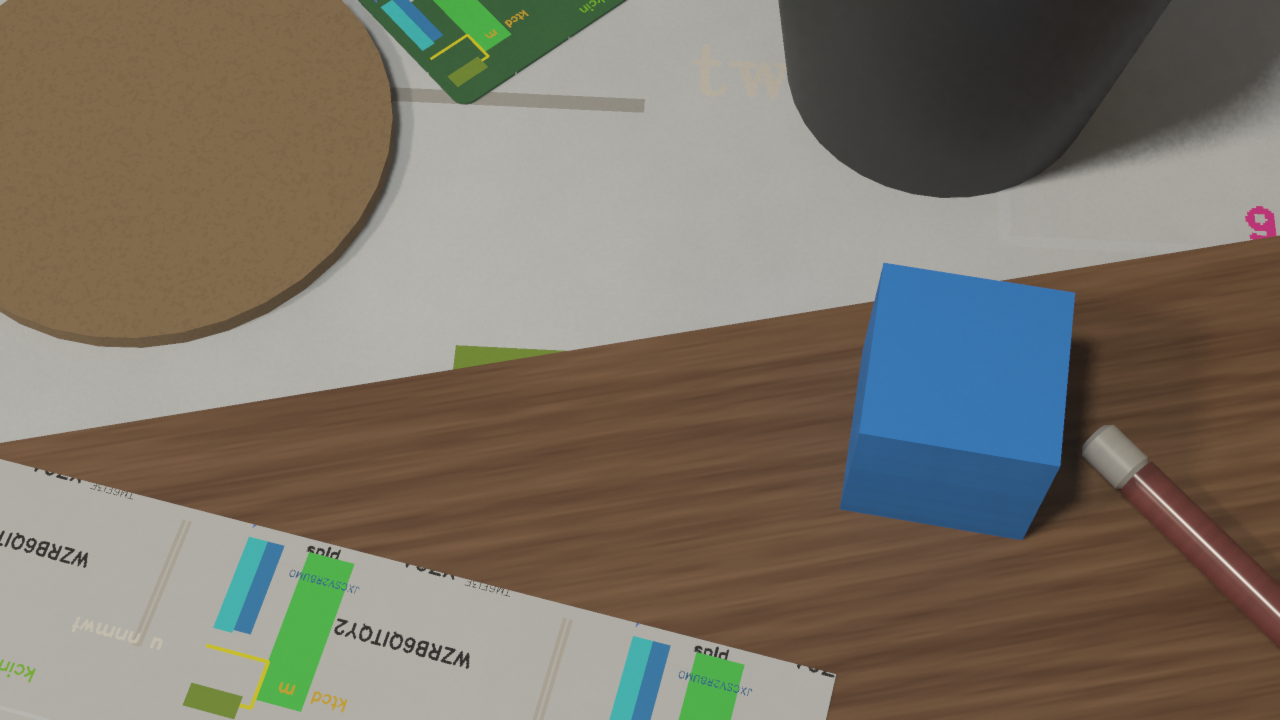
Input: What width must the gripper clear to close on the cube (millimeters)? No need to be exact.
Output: Close to 34 mm.
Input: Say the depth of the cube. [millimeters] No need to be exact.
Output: Close to 295 mm.
